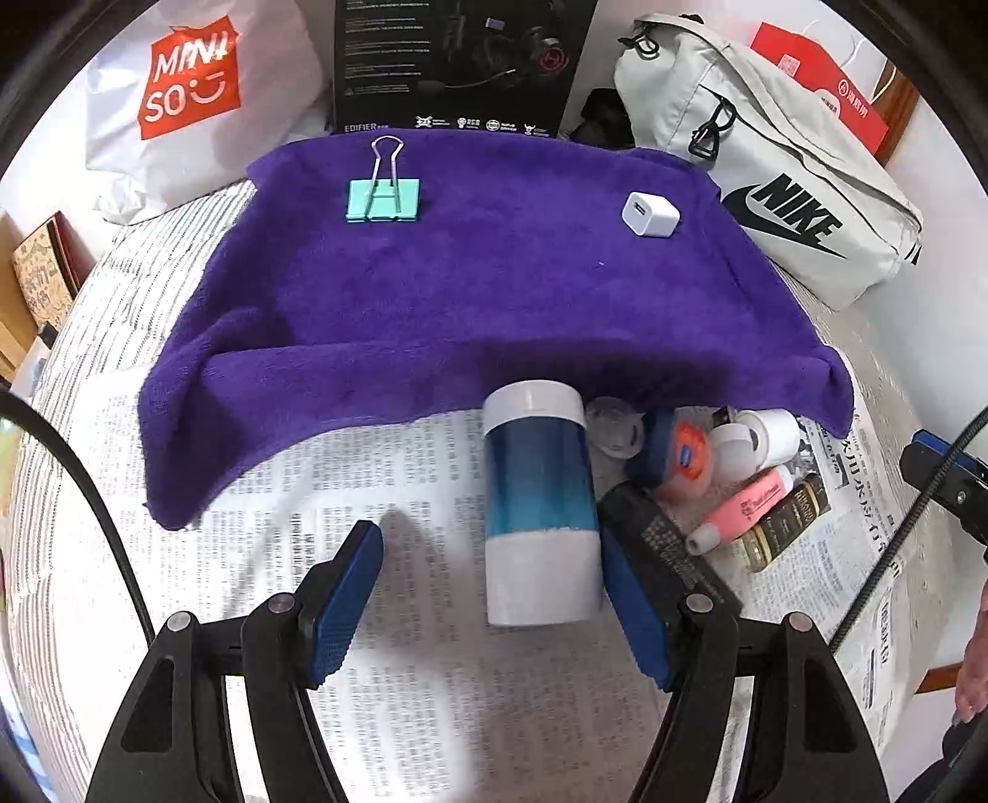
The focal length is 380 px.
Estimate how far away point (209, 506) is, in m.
0.116
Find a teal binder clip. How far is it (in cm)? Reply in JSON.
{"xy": [393, 199], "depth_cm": 18.7}
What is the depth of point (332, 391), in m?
0.120
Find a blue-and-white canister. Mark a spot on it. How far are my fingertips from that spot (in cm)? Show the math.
Where the fingertips would meet: pixel (486, 528), depth ≈ 13.1 cm
Blue-and-white canister: pixel (543, 536), depth ≈ 9.8 cm
Forward = object depth - fingertip depth = 9.8 - 13.1 = -3.3 cm
Right of the fingertips ≈ 1.5 cm
Down from the fingertips ≈ -0.6 cm
Total distance = √(forward² + right² + down²) = √((-3.3)² + 1.5² + (-0.6)²) = 3.7 cm
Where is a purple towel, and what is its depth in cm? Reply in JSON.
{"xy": [313, 324], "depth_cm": 15.4}
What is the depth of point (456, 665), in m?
0.107
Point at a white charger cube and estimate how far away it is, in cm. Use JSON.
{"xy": [649, 215], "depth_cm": 20.8}
